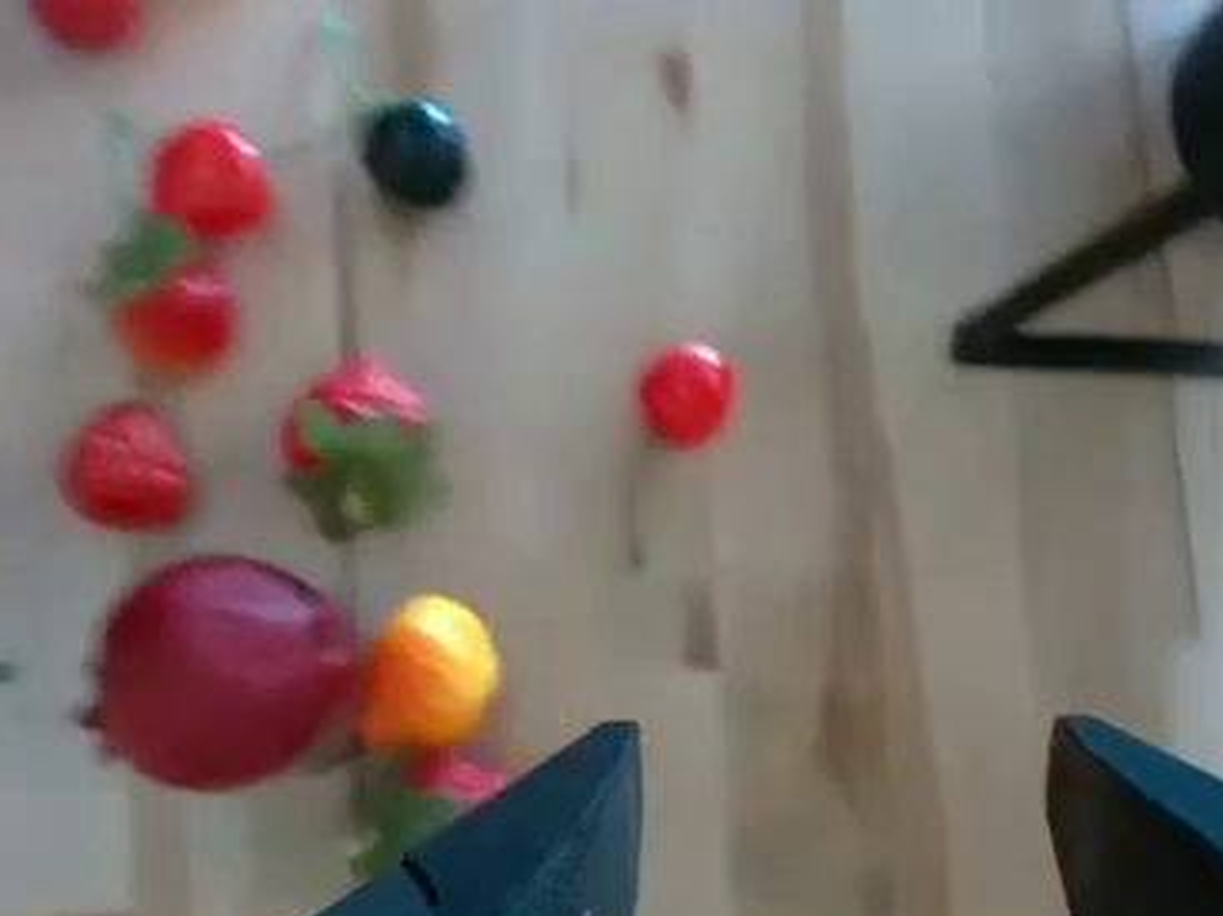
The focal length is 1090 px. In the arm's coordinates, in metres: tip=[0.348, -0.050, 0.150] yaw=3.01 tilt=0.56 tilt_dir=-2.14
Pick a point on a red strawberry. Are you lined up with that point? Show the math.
Red strawberry: at (168, 298)
Where the gripper would land: (638, 763)
Gap right in the picture ≈ -0.107 m
Gap up in the picture ≈ 0.098 m
Picture right, in the arm's axes = (cos(yaw), sin(yaw)) = (cos(3.01), sin(3.01)) = (-0.991, 0.131)
Picture up, in the arm's axes = (-sin(yaw), cos(yaw)) = (-0.131, -0.991)
Move = gap right × picture right + gap up × picture up = -0.107 × (-0.991, 0.131) + 0.098 × (-0.131, -0.991) = (0.093, -0.111) m
New position = tip + move = (0.348, -0.050) + (0.093, -0.111) = (0.441, -0.161) m
Distance to move = √(0.093² + (-0.111)²) = 0.145 m
Lined up (within 0.02 m)? 0.145 ≥ 0.02, so no
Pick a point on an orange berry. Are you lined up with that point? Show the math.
Orange berry: at (428, 661)
Where the gripper would land: (638, 763)
Gap right in the picture ≈ -0.049 m
Gap up in the picture ≈ 0.022 m
Picture right, in the arm's axes = (cos(yaw), sin(yaw)) = (cos(3.01), sin(3.01)) = (-0.991, 0.131)
Picture up, in the arm's axes = (-sin(yaw), cos(yaw)) = (-0.131, -0.991)
Move = gap right × picture right + gap up × picture up = -0.049 × (-0.991, 0.131) + 0.022 × (-0.131, -0.991) = (0.046, -0.028) m
New position = tip + move = (0.348, -0.050) + (0.046, -0.028) = (0.394, -0.078) m
Distance to move = √(0.046² + (-0.028)²) = 0.054 m
Lined up (within 0.02 m)? 0.054 ≥ 0.02, so no
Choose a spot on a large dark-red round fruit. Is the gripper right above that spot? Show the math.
Large dark-red round fruit: at (228, 651)
Where the gripper would land: (638, 763)
Gap right in the picture ≈ -0.084 m
Gap up in the picture ≈ 0.021 m
Picture right, in the arm's axes = (cos(yaw), sin(yaw)) = (cos(3.01), sin(3.01)) = (-0.991, 0.131)
Picture up, in the arm's axes = (-sin(yaw), cos(yaw)) = (-0.131, -0.991)
Move = gap right × picture right + gap up × picture up = -0.084 × (-0.991, 0.131) + 0.021 × (-0.131, -0.991) = (0.080, -0.032) m
New position = tip + move = (0.348, -0.050) + (0.080, -0.032) = (0.428, -0.082) m
Distance to move = √(0.080² + (-0.032)²) = 0.086 m
Lined up (within 0.02 m)? 0.086 ≥ 0.02, so no
